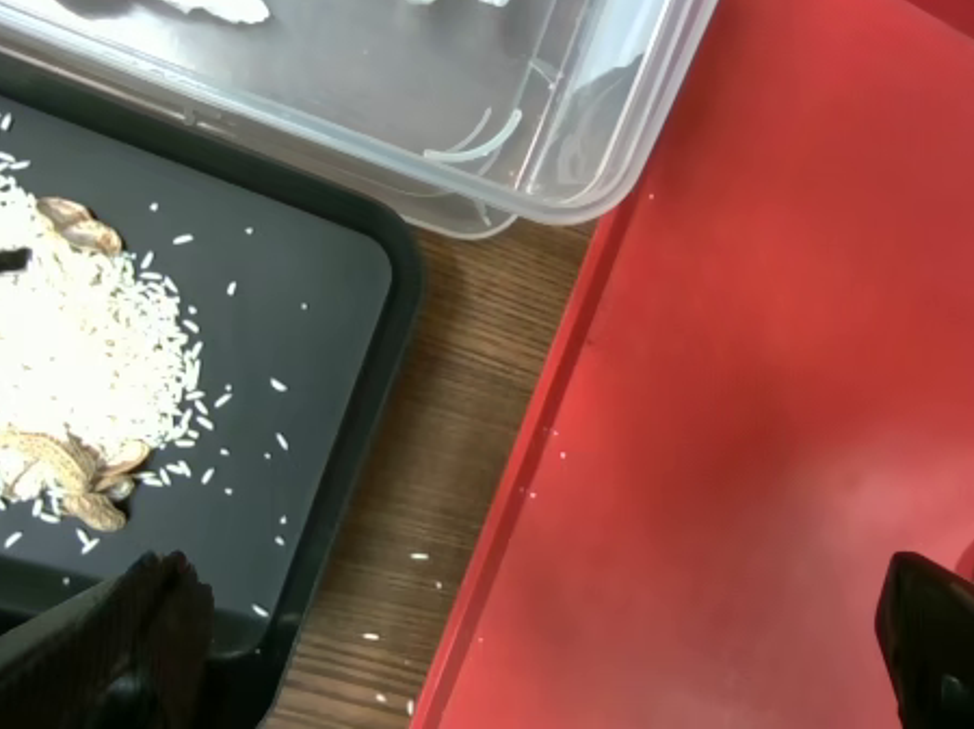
What's the fingertip-to-target distance if the target is the black tray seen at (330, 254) in centimeters? Answer in JSON. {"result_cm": 18}
